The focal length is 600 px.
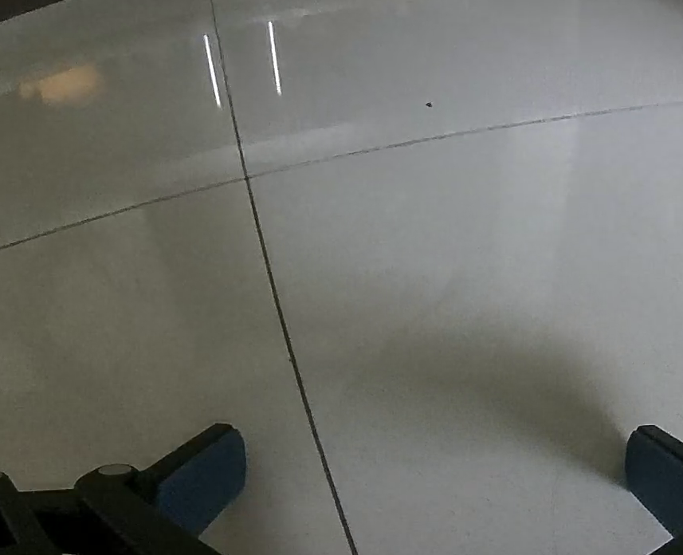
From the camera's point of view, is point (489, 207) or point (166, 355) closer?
point (166, 355)

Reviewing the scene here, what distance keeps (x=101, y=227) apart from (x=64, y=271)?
0.03 meters

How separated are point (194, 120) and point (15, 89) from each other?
0.23 meters

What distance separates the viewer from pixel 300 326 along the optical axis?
20.6 centimetres

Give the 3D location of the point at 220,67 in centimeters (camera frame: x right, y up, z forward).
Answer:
(-8.9, 14.7, 40.2)

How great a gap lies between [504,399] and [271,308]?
0.289 feet

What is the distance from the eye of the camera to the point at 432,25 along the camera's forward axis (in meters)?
0.43

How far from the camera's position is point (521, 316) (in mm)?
198

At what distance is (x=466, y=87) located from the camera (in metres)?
0.34

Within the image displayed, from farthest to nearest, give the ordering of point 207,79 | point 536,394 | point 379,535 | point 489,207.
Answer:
point 207,79 > point 489,207 > point 536,394 > point 379,535

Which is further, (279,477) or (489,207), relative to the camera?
(489,207)

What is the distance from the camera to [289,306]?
0.704 feet

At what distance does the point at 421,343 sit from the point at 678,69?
1.015ft

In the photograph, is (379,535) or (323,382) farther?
(323,382)

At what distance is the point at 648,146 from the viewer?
10.91 inches

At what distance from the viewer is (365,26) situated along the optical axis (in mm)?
437

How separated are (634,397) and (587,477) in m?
0.03

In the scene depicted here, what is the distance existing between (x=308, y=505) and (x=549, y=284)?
4.58 inches

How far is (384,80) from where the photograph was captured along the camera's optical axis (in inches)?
14.01

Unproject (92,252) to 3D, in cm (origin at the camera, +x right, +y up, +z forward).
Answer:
(-11.3, 1.1, 25.5)

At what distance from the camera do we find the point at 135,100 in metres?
0.38

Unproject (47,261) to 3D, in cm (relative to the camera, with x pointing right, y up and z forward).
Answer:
(-13.7, 0.8, 25.4)

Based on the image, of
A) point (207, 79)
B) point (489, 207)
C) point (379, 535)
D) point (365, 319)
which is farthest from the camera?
point (207, 79)
